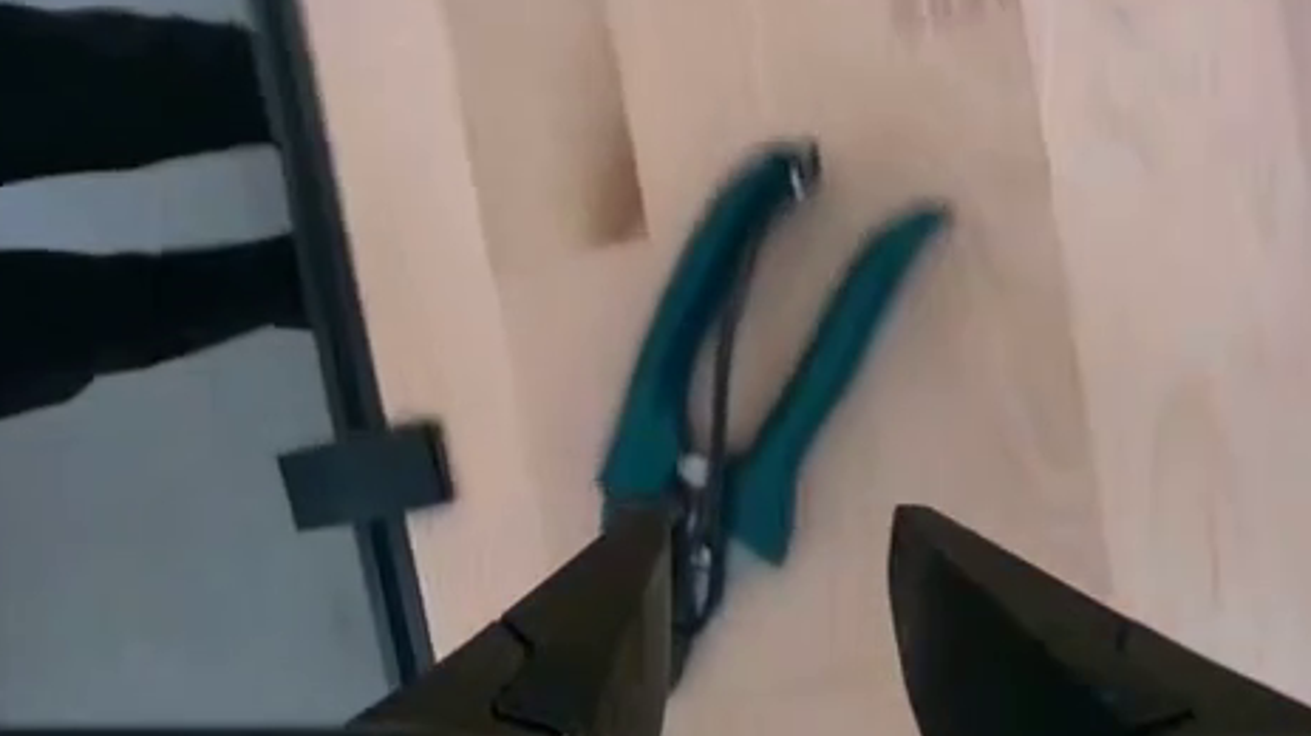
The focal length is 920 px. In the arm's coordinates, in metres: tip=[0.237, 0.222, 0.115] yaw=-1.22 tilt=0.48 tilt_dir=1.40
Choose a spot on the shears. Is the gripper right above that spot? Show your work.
Shears: at (828, 366)
Where the gripper would land: (934, 413)
Offset right in the image ≈ -0.021 m
Offset up in the image ≈ 0.011 m
Image right, in the arm's axes = (cos(yaw), sin(yaw)) = (cos(-1.22), sin(-1.22)) = (0.344, -0.939)
Image up, in the arm's axes = (-sin(yaw), cos(yaw)) = (0.939, 0.344)
Move = offset right × image right + offset up × image up = -0.021 × (0.344, -0.939) + 0.011 × (0.939, 0.344) = (0.003, 0.024) m
Target = tip + move = (0.237, 0.222) + (0.003, 0.024) = (0.240, 0.246) m
Distance to move = √(0.003² + 0.024²) = 0.024 m
Lined up (within 0.02 m)? 0.024 ≥ 0.02, so no
